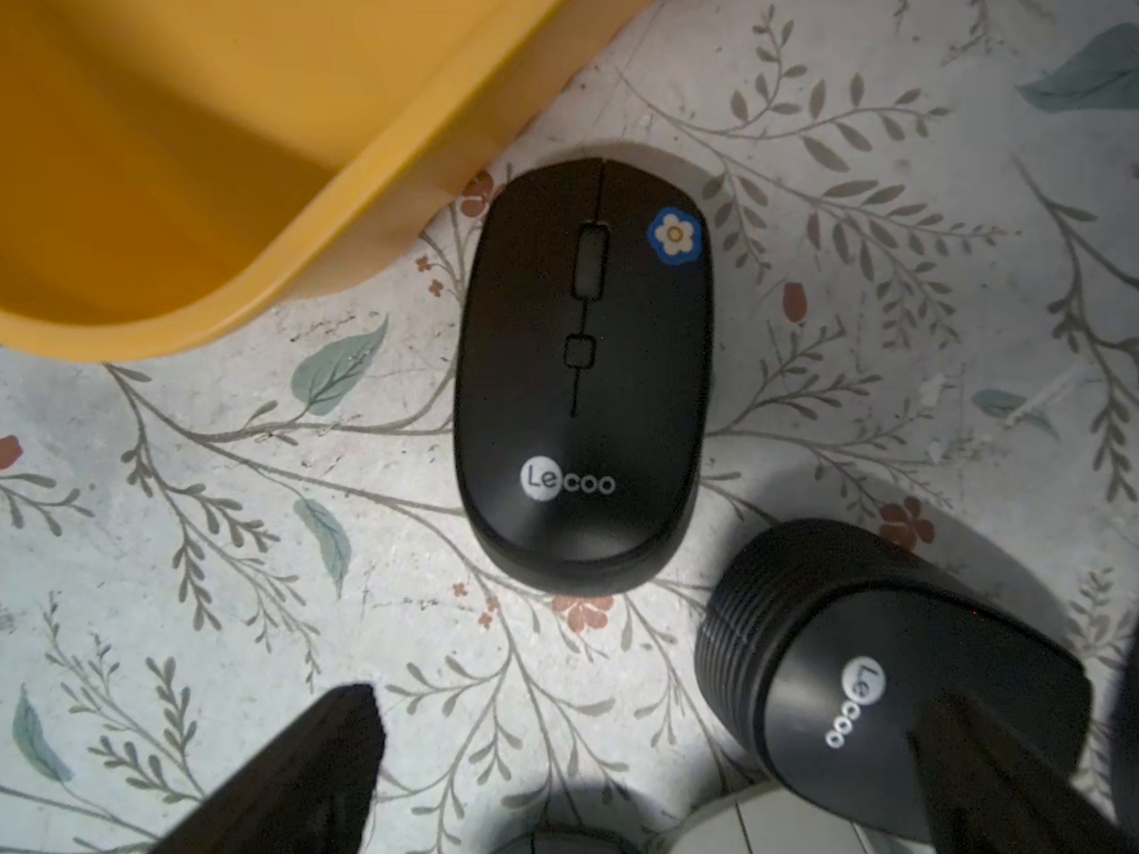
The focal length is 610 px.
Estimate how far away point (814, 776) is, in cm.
14.1
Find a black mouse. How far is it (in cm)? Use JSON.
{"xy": [591, 315], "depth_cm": 13.7}
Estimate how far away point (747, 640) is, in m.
0.143
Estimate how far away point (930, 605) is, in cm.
13.9
